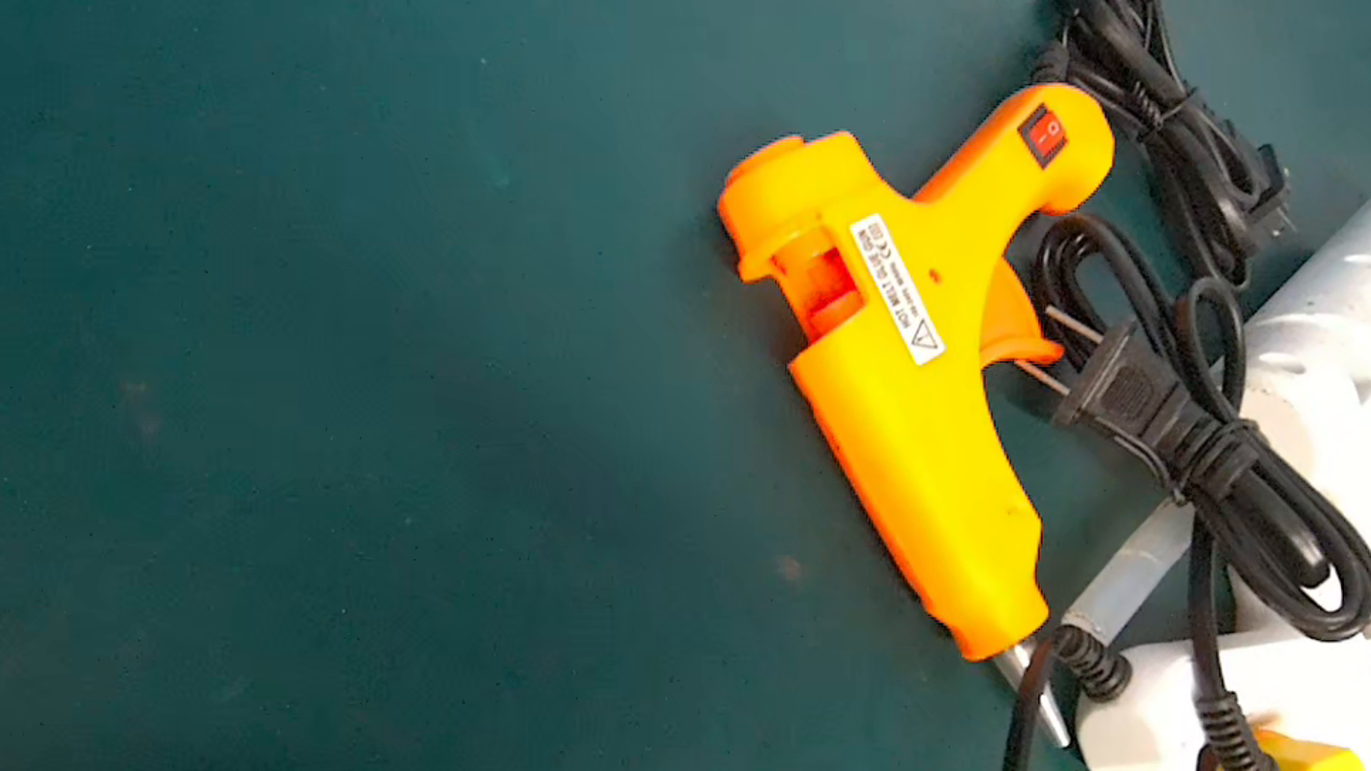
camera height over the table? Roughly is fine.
The camera is at 6 in.
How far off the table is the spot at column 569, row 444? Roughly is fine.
Its height is 0 in.
